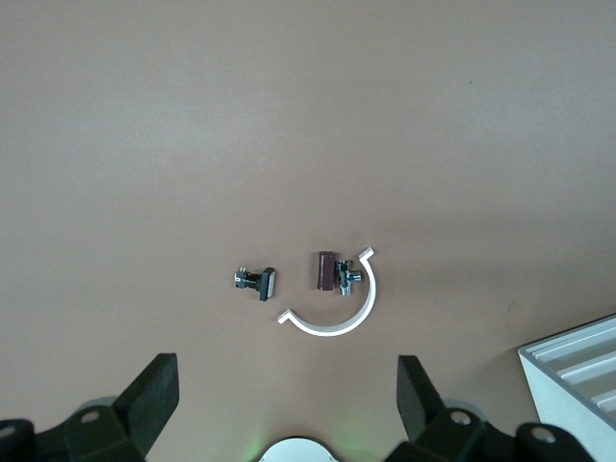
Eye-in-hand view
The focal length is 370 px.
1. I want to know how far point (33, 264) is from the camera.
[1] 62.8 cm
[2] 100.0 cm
1
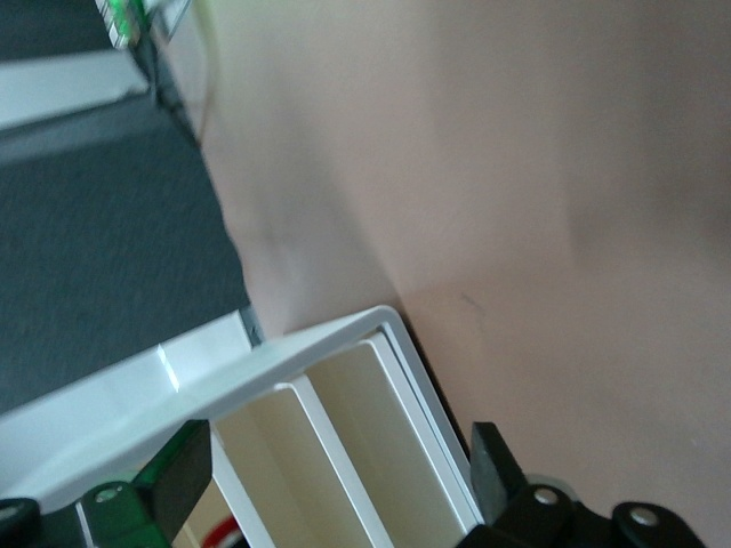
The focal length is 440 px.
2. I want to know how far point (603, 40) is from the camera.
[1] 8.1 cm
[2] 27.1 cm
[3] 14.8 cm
3
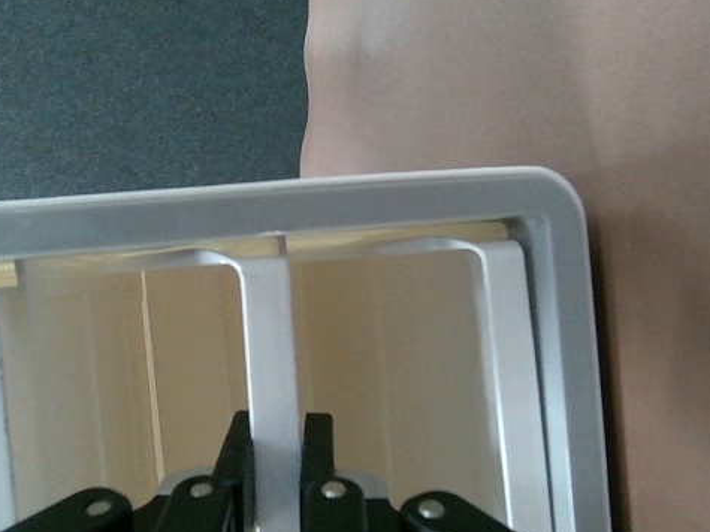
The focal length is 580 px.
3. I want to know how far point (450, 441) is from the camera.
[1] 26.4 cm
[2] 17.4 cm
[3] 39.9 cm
2
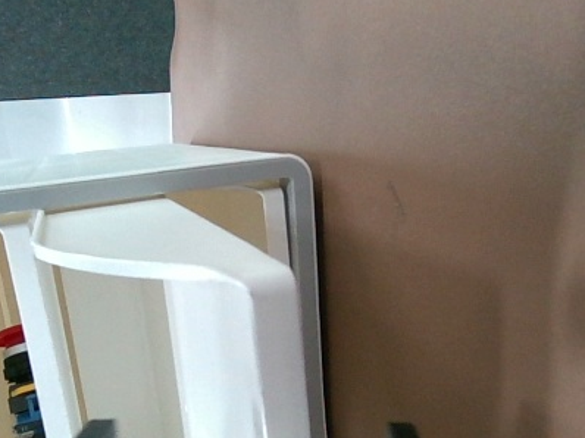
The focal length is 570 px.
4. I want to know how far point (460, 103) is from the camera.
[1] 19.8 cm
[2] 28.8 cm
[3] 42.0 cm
1
